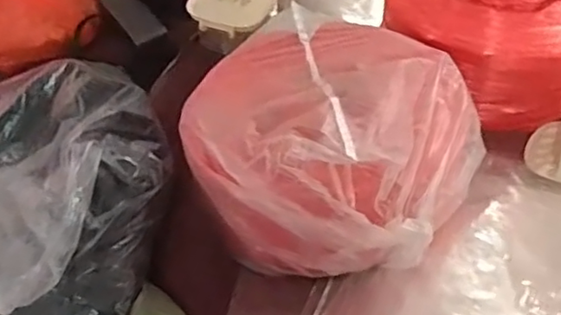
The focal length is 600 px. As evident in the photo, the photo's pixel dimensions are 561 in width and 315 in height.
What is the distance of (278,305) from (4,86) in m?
0.389

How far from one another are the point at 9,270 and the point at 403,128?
1.233 feet

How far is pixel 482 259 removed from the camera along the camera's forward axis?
1.909 feet

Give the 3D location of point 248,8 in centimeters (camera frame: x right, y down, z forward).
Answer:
(-4.0, -19.2, 80.8)

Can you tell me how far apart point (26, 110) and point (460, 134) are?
0.443 metres

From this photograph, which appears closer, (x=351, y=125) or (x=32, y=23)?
(x=351, y=125)

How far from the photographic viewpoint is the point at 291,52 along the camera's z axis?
0.659m

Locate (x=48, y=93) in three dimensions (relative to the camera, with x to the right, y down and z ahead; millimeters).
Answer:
(-245, -65, 659)

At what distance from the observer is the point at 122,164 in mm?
584

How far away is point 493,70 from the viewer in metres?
0.720

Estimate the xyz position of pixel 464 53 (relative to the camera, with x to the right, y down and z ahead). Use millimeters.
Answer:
(218, -121, 717)

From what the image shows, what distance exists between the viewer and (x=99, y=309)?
569mm

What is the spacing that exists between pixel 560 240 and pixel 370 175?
7.96 inches

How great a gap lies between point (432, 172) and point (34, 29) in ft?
1.905

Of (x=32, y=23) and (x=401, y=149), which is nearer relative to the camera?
(x=401, y=149)

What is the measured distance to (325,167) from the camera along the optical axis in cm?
51.3

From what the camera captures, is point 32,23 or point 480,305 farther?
point 32,23

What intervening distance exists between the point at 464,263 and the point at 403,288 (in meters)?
0.066

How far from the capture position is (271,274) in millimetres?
616

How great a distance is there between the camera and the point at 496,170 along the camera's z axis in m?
0.687

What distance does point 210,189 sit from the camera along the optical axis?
576 mm
